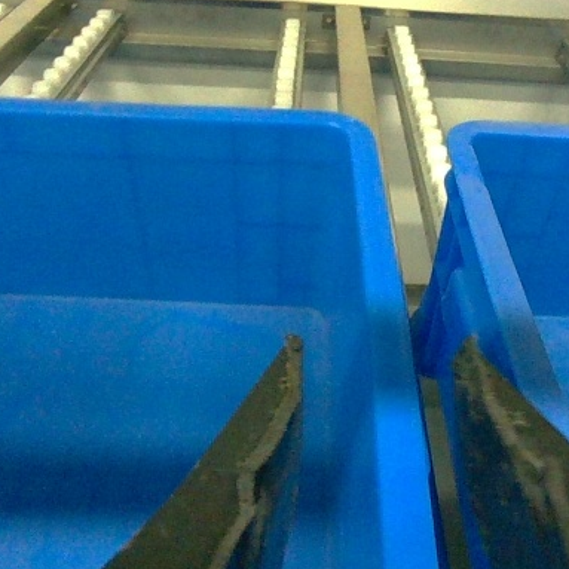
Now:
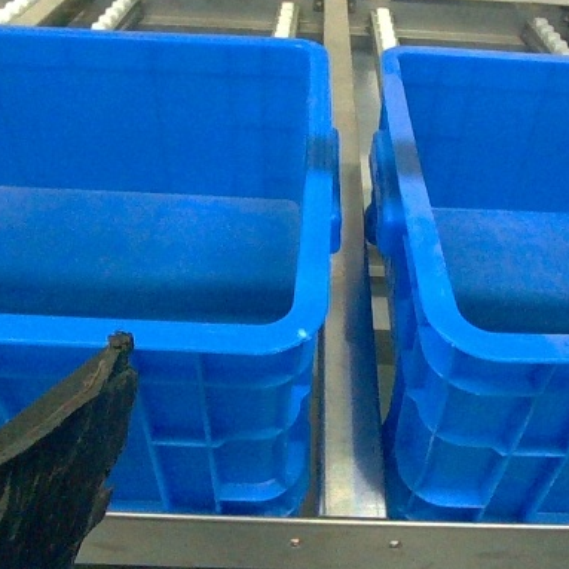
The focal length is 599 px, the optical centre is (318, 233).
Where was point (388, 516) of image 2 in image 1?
out of view
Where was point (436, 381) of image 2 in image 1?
out of view
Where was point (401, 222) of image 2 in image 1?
hidden
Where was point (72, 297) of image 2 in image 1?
[17, 475]
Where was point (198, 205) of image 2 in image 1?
[192, 318]
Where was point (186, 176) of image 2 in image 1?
[176, 280]
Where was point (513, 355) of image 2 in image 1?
out of view
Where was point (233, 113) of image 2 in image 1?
[240, 207]
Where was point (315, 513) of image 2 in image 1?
out of view
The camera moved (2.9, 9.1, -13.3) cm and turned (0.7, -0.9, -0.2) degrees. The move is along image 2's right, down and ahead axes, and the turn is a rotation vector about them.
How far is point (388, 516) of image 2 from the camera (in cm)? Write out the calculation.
Match in image 1: out of view, so can't triangulate
Depth by eye ≈ 34.0 cm
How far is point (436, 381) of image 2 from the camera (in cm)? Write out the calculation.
Match in image 1: out of view, so can't triangulate
Depth by eye ≈ 27.2 cm
